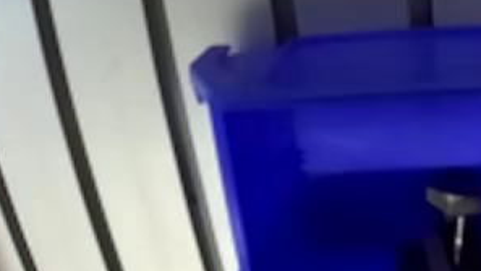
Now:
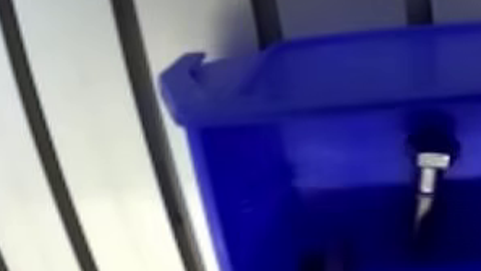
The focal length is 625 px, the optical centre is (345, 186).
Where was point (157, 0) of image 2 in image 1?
out of view
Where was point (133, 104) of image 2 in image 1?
[157, 90]
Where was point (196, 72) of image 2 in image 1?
[223, 62]
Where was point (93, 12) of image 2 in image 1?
[123, 4]
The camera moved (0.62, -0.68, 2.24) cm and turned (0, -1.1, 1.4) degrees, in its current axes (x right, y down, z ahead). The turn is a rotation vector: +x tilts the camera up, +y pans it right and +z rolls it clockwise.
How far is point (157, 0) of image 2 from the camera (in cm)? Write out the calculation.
In image 1: out of view, so can't triangulate
Estimated depth ≈ 19.9 cm
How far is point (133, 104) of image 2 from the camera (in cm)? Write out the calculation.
In image 1: (157, 90)
Lens distortion: too large to triangulate
Estimated depth ≈ 21.6 cm
